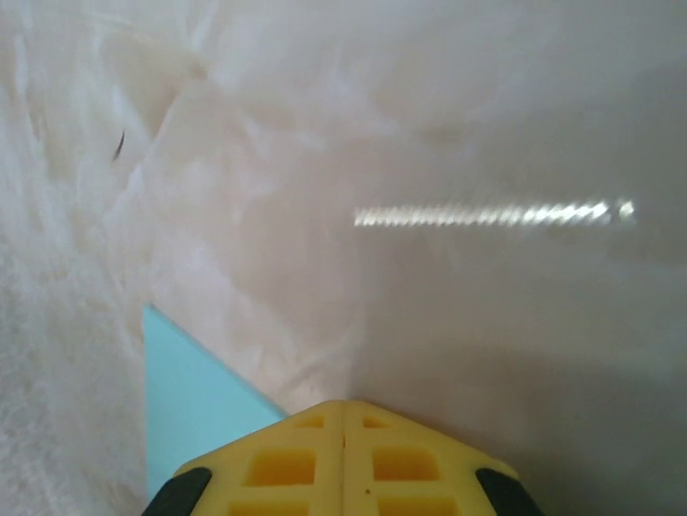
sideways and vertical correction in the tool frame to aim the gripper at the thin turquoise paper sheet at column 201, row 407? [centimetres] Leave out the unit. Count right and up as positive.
-4.5, -2.6
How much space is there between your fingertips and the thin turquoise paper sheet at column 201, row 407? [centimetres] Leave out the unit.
6.1
